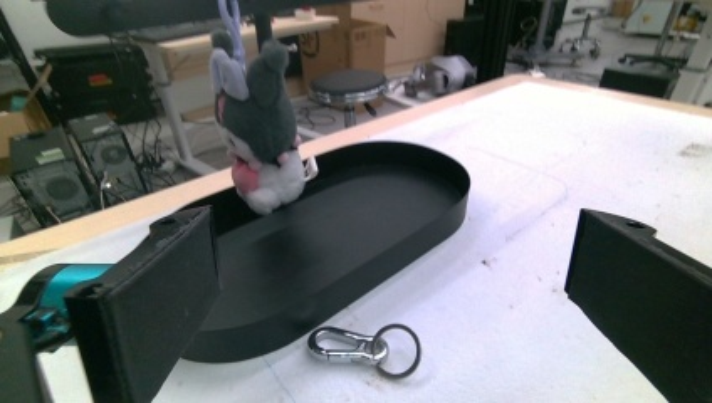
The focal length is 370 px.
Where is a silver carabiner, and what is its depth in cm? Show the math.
Position in the image: (370, 351)
Edges: (307, 343), (386, 347)
Size in the image = sqrt((386 - 307)**2 + (347 - 343)**2) = 79 px
Actual size ~ 4.7 cm
Distance from the camera = focal length * actual size / size in the image = 370 * 4.7 / 79 = 22.0 cm
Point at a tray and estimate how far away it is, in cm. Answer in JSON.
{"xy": [309, 256], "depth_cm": 29.4}
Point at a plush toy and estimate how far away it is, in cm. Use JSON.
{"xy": [252, 104], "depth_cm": 24.5}
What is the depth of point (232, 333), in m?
0.203
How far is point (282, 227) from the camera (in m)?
0.326
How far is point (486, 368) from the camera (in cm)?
20.9
